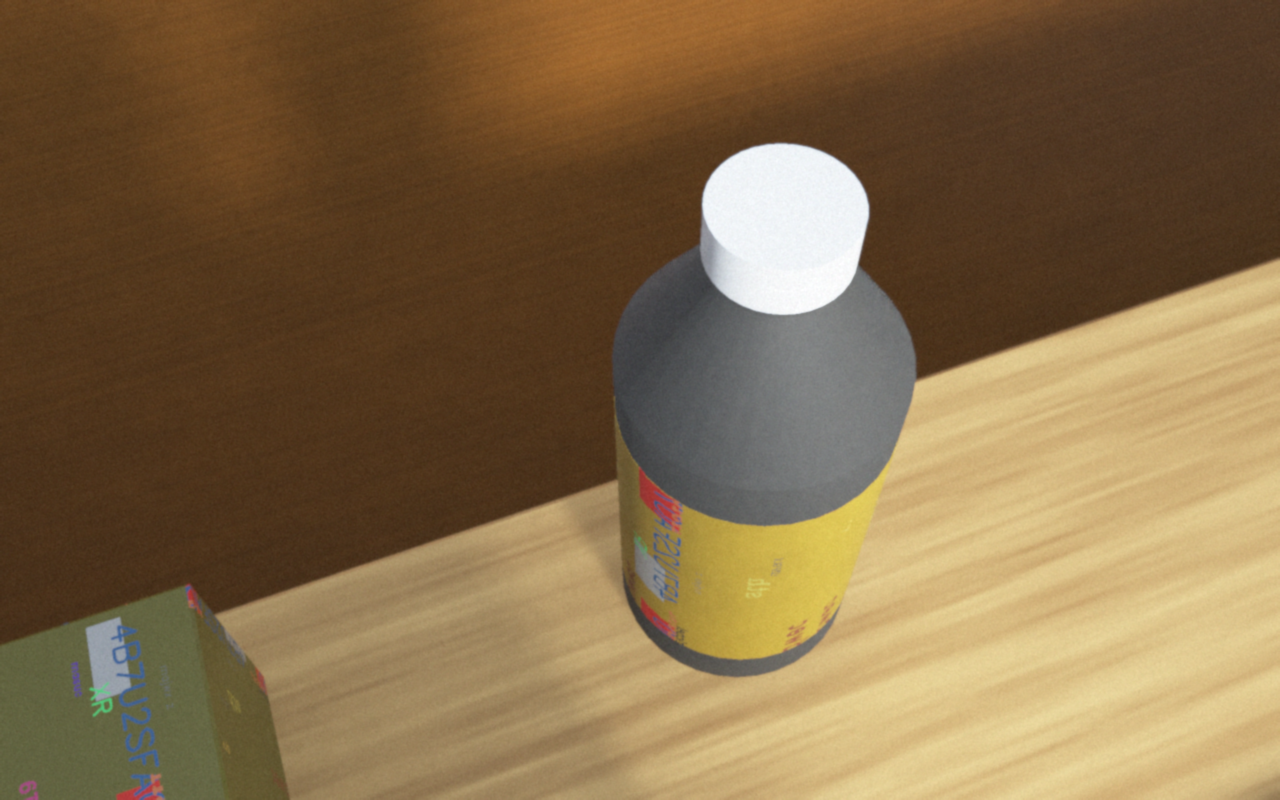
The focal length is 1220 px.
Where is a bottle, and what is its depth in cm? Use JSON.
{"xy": [756, 417], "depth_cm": 24.1}
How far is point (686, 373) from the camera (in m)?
0.24
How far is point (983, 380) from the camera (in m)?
0.40
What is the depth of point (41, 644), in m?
0.28
